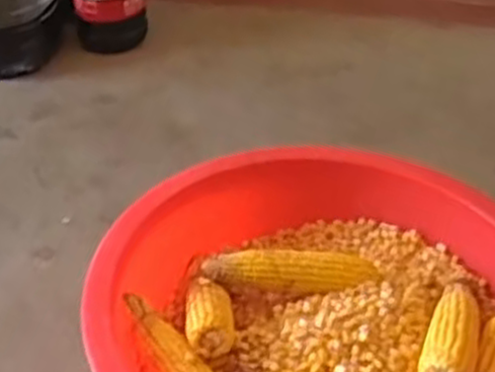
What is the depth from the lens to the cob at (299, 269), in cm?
91.5
